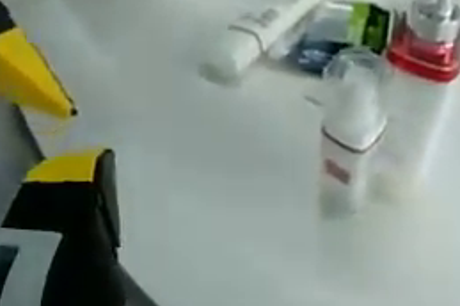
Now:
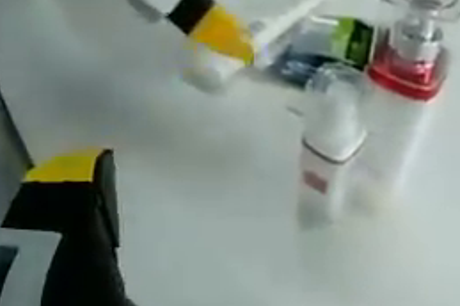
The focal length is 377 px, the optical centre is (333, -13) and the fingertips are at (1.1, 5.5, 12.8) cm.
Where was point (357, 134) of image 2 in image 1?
[378, 121]
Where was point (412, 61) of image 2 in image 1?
[432, 41]
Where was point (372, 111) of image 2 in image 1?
[391, 95]
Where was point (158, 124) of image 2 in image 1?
[174, 120]
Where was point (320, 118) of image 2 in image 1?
[339, 105]
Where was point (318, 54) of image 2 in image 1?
[334, 41]
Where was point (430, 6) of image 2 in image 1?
out of view
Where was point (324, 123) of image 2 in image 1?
[343, 111]
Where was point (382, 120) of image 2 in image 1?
[403, 103]
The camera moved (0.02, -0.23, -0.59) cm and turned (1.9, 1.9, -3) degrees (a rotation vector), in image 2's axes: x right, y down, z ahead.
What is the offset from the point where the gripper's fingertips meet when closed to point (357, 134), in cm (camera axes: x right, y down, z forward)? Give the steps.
Same point in image 1: (378, 121)
Lens distortion: small
Corrected for the turn = (378, 121) rotated by (-1.9, -1.9, 3) degrees = (358, 137)
Shift in y = 137 − 134 = 3 px, too small to triangulate
Estimated depth ≈ 18.1 cm
Right of the camera ≈ 1.3 cm
Down from the camera ≈ 7.5 cm
From the fingertips = (right, down, depth) − fingertips = (1.3, 7.5, 18.1) − (1.1, 5.5, 12.8) = (0.2, 2.0, 5.3) cm
Would the fingertips close on that exact spot? no
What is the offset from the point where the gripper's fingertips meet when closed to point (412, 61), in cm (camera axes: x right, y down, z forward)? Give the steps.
Same point in image 1: (432, 41)
Lens distortion: small
Corrected for the turn = (432, 41) rotated by (-1.9, -1.9, 3) degrees = (416, 58)
Shift in x = 416 − 412 = 4 px, too small to triangulate
Estimated depth ≈ 17.0 cm
Right of the camera ≈ 3.7 cm
Down from the camera ≈ 3.4 cm
From the fingertips = (right, down, depth) − fingertips = (3.7, 3.4, 17.0) − (1.1, 5.5, 12.8) = (2.6, -2.1, 4.2) cm
Would the fingertips close on that exact spot? no
